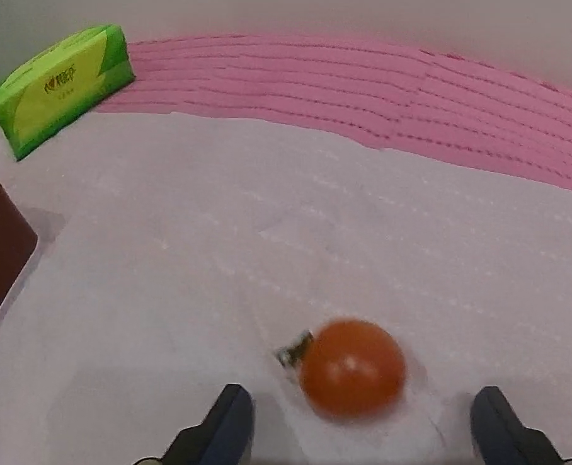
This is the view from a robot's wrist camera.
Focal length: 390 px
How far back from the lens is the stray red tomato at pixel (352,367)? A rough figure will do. 0.10 meters
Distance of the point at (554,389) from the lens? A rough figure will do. 0.10 meters
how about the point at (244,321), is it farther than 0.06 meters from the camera yes
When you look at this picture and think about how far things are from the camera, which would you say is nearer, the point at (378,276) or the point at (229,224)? the point at (378,276)
